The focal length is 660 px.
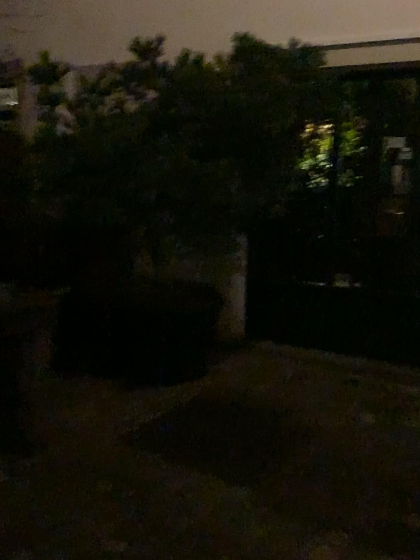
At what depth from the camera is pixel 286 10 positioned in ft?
14.3

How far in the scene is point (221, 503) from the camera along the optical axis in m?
2.79

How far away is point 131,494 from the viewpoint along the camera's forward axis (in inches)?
111

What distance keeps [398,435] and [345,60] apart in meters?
2.34

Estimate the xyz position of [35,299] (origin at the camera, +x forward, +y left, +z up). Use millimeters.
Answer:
(3005, 791, -86)

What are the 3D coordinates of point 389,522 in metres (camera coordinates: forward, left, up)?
(2.71, -0.72, -0.98)

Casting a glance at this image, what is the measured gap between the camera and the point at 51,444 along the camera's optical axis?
3200 millimetres

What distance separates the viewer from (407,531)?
2.65m

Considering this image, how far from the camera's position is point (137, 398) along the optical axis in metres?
3.87

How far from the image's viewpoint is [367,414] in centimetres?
378

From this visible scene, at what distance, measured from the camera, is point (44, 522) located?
8.41ft

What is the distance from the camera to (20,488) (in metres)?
2.79

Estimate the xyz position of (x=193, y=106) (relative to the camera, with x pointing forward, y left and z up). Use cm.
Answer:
(350, 9, 92)
